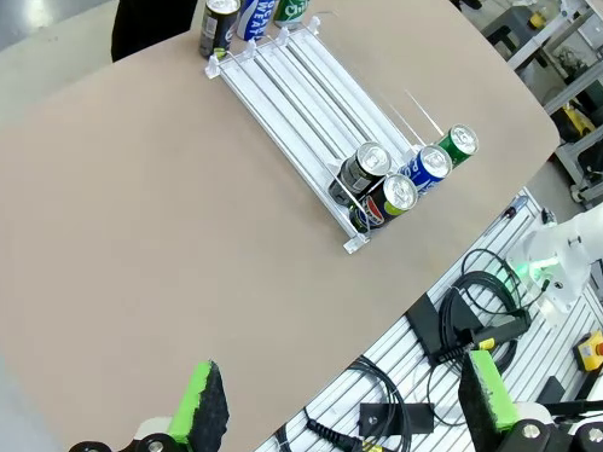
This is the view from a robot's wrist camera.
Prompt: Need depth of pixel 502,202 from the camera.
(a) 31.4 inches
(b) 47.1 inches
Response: a

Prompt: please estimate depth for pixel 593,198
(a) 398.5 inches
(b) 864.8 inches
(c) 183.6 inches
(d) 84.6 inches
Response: d

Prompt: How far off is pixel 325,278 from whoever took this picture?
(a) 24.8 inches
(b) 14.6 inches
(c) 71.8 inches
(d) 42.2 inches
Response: a

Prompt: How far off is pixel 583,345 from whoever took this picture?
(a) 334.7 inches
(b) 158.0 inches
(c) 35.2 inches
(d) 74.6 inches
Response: c

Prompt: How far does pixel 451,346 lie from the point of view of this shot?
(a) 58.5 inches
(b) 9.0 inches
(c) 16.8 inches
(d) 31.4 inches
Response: d

